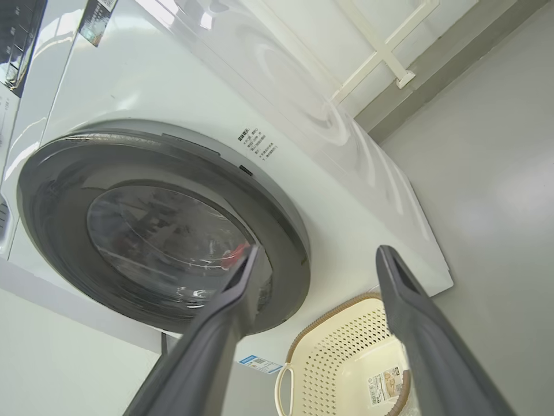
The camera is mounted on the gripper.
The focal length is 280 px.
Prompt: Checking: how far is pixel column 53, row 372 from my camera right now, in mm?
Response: About 1647 mm from the camera.

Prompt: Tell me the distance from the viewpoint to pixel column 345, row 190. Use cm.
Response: It's roughly 40.8 cm from the lens.

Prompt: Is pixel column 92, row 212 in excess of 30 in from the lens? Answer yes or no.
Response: No

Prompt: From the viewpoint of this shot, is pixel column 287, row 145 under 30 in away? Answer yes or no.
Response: Yes

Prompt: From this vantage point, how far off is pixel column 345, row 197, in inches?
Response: I'd estimate 16.3 in.

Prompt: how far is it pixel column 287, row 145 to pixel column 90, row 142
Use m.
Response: Roughly 0.237 m.

